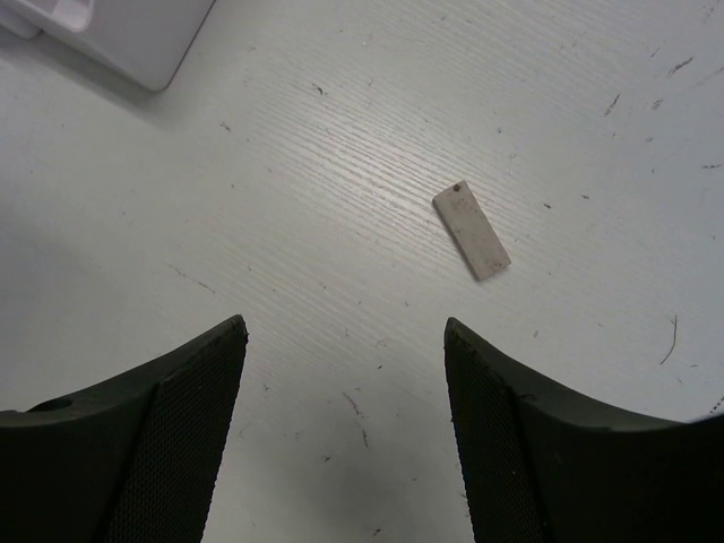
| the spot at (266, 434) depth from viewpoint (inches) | 10 |
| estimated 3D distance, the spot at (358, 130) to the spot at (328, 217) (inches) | 2 |
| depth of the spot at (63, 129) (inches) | 11 |
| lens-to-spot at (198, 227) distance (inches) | 11 |
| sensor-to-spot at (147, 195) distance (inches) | 11 |
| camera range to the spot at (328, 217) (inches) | 10 |
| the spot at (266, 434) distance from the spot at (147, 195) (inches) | 7 |
